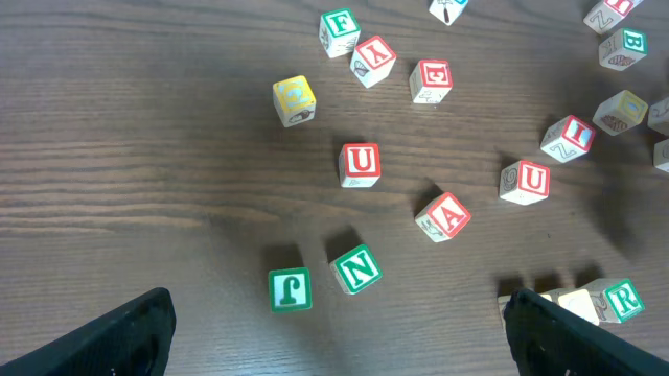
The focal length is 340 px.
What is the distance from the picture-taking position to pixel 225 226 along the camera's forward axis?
28.7cm

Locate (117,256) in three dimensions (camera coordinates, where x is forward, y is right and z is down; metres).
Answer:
(0.269, -0.175, 0.054)

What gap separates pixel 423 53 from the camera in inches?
14.40

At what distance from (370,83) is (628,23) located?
0.36 meters

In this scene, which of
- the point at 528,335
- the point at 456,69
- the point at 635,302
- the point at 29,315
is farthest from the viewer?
the point at 456,69

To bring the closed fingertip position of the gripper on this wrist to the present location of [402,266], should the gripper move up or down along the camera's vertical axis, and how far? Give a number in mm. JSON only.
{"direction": "down", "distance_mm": 35}

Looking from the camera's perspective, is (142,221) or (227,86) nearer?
(142,221)

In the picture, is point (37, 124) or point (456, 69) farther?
point (456, 69)

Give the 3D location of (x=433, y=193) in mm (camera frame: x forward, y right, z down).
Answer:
(322, 91, 5)

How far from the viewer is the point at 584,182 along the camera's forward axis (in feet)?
1.15

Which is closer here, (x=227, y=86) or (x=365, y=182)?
(x=365, y=182)

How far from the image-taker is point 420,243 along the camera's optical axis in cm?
30.7

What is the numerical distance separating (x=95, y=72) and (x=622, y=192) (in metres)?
0.53

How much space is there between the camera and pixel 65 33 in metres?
0.32

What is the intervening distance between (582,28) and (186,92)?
0.46 meters

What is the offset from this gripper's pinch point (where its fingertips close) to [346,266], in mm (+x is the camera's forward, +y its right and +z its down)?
(166, 8, 26)

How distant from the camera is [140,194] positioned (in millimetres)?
284

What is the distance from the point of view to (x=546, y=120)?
0.36 metres

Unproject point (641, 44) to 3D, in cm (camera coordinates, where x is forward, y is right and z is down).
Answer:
(37.4, 33.8, -16.0)

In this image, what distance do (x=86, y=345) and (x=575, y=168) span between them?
16.40 inches

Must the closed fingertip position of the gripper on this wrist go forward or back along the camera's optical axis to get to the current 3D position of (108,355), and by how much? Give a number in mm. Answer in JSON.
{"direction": "back", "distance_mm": 22}

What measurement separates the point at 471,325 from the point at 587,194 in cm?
18.7

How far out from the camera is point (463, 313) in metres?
0.29

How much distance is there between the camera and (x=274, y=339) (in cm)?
26.8

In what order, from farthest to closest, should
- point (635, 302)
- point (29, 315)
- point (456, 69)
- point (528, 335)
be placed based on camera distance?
point (456, 69)
point (635, 302)
point (29, 315)
point (528, 335)

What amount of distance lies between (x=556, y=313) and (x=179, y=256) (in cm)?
26.9

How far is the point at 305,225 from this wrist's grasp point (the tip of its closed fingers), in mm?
203
